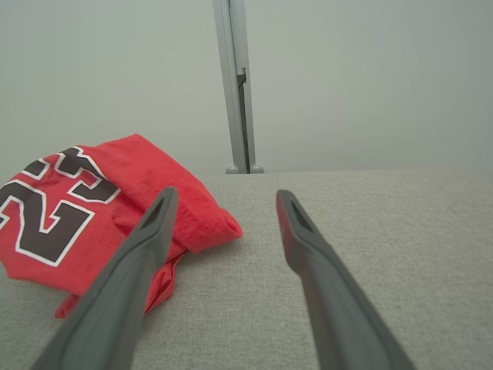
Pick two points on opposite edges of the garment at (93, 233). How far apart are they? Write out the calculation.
True size ≈ 14.0 cm
Edge pixels: (37, 282), (176, 162)
Size in the image = sqrt((176 - 37)^2 + (282 - 162)^2) = 184 px
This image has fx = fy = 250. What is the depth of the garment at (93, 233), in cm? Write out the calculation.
Distance = focal length * true size / size in the image = 250 * 14.0 / 184 = 19.0 cm
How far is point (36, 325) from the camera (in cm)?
20.5
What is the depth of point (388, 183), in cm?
34.0
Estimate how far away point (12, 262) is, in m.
0.153
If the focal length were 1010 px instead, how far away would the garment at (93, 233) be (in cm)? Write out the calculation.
Distance = focal length * true size / size in the image = 1010 * 14.0 / 184 = 76.8 cm
